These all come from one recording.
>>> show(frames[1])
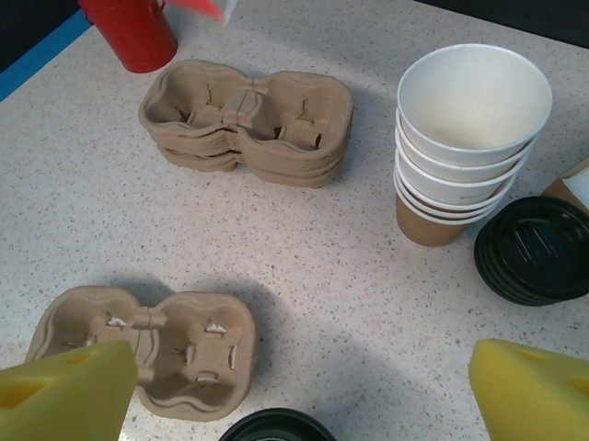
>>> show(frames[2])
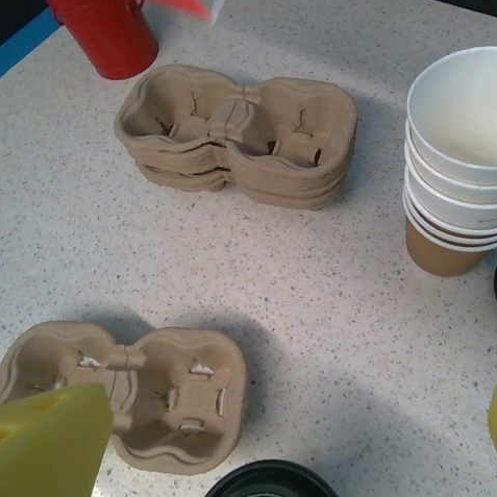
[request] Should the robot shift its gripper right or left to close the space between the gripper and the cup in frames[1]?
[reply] Right.
